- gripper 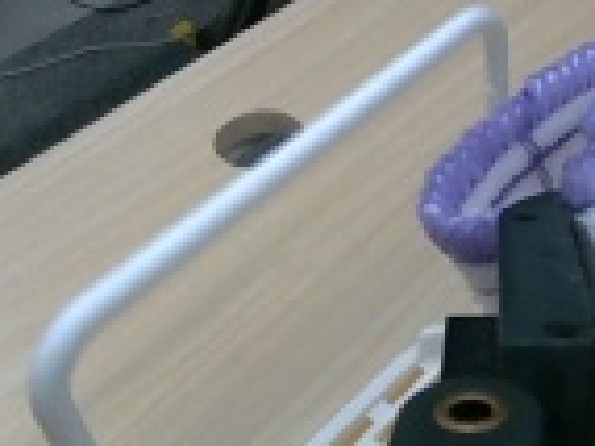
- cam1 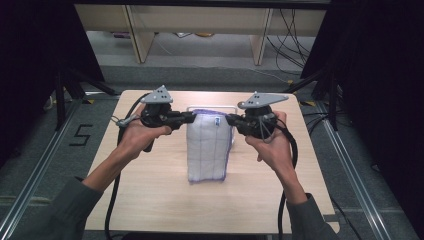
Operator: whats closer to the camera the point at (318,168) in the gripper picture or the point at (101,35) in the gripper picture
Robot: The point at (318,168) in the gripper picture
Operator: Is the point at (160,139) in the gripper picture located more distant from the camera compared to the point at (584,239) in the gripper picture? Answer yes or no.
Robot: Yes
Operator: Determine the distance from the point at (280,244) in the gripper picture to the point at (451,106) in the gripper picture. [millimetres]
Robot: 138 mm
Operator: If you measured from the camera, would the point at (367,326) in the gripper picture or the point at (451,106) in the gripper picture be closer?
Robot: The point at (367,326) in the gripper picture
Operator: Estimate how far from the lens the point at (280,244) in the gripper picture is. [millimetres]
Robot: 461 mm
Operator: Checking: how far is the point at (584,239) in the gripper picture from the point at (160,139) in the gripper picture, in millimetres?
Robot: 453 mm
